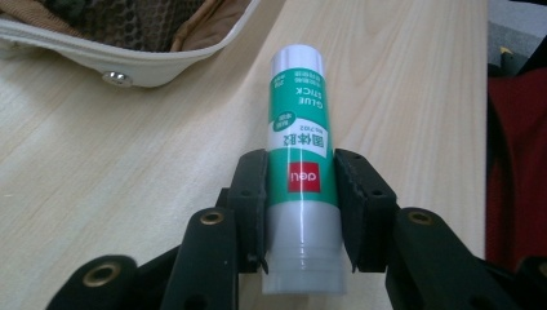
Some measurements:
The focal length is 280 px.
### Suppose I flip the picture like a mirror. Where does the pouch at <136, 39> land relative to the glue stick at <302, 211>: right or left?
right

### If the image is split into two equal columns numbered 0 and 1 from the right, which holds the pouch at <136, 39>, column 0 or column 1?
column 1

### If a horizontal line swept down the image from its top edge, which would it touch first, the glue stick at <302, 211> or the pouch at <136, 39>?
the pouch

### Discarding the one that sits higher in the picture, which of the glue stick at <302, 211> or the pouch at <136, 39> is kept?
the glue stick

